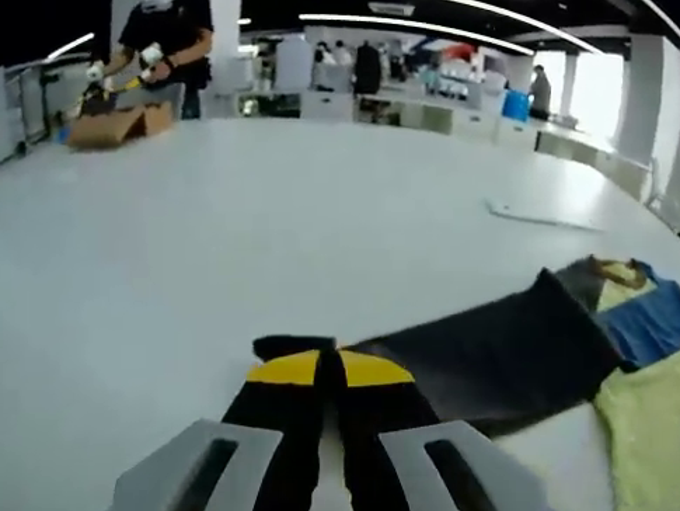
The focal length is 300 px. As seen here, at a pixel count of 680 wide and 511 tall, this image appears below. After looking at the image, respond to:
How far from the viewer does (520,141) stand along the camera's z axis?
1992 mm

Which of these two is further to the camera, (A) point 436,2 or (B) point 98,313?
(A) point 436,2

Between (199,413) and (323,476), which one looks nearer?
(323,476)

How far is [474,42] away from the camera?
4.625m

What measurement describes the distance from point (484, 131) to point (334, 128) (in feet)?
5.714

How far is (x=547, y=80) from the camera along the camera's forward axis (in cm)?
314.7

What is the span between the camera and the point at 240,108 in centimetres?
219.5

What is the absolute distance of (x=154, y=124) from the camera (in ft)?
2.447

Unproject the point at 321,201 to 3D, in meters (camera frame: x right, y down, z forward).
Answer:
(-0.026, -0.076, 0.417)

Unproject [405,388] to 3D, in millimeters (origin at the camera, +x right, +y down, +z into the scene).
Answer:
(21, 42, 87)

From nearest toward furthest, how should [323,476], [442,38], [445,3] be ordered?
1. [323,476]
2. [445,3]
3. [442,38]

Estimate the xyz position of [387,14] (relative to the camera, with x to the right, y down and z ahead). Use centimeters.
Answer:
(106.5, -491.2, 462.6)

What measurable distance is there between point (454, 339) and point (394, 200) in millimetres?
270

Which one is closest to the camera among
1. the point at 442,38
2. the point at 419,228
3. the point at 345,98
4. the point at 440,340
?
the point at 440,340

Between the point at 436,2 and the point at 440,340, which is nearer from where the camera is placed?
the point at 440,340

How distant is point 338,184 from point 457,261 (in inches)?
9.46

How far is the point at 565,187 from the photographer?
0.587m

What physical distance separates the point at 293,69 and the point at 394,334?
7.325 ft

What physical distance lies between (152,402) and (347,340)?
15.0 cm

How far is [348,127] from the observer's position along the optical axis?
34.56 inches

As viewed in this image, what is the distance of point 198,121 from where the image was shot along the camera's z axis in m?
0.960

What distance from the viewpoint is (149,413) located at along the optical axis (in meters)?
0.146

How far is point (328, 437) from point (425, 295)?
157mm
